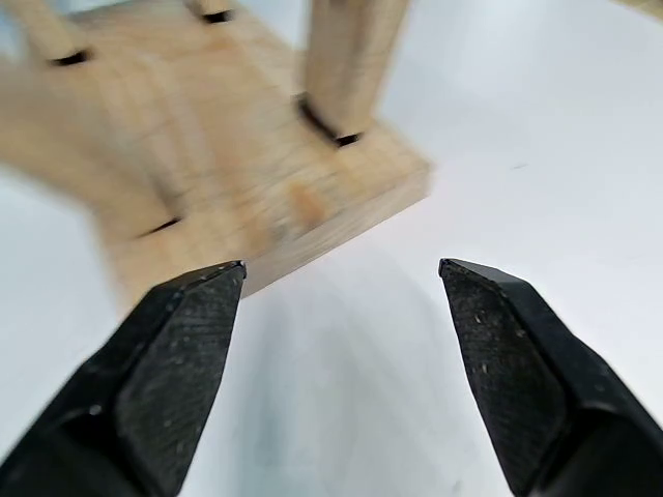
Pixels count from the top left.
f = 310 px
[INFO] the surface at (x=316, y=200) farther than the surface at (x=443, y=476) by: 4 centimetres
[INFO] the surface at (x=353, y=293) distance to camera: 14 centimetres
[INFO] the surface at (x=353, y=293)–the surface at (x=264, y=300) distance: 4 centimetres
